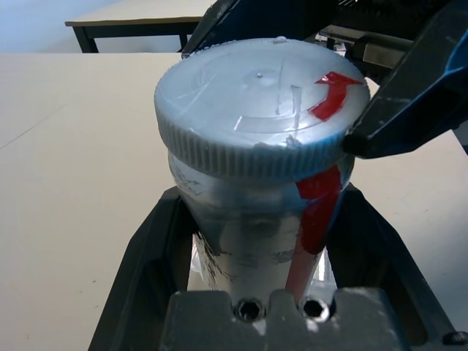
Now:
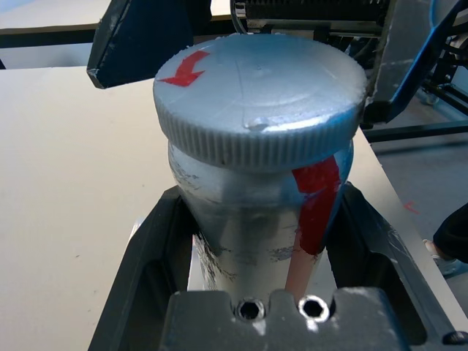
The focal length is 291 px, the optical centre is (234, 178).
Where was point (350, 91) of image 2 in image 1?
moved
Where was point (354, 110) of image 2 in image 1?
moved
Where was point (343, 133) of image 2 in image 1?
on the gripper
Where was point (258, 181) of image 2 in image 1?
moved
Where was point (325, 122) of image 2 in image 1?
moved
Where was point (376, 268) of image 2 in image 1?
on the gripper
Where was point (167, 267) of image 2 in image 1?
on the gripper
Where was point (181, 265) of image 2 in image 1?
on the gripper
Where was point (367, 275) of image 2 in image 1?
on the gripper
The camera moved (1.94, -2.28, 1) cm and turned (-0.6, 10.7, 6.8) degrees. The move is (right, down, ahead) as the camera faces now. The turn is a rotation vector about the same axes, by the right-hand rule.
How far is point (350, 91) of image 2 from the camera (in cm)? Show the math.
In image 1: it moved, so can't triangulate
Depth ≈ 7.4 cm
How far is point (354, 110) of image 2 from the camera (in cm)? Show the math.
In image 1: it moved, so can't triangulate
Depth ≈ 7.0 cm
